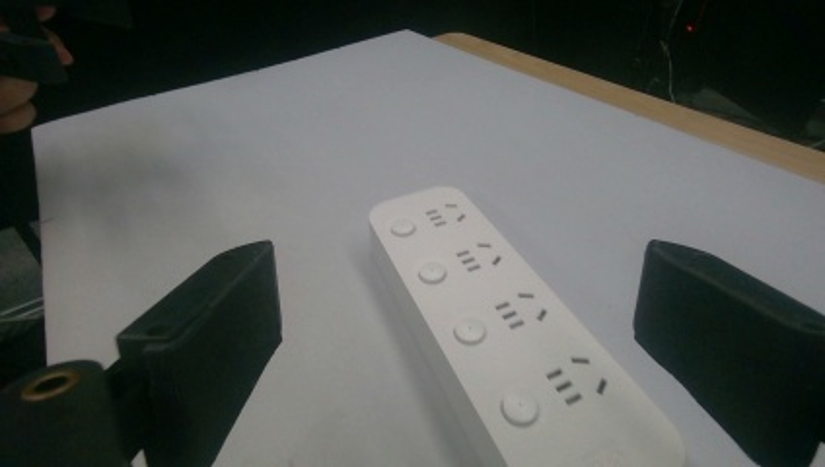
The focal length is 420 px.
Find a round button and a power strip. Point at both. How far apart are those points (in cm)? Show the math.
Round button: at (520, 405), depth ≈ 16.8 cm
Power strip: at (553, 409), depth ≈ 16.7 cm
Offset across the image ≈ 1.3 cm
Depth offset = 16.8 - 16.7 = 0.1 cm
Straight-line distance = sqrt(offset across the image^2 + depth offset^2) = sqrt(1.3^2 + 0.1^2) = 1.3 cm
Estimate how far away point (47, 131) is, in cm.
44.4
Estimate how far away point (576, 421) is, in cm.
16.3
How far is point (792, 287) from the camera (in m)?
0.25
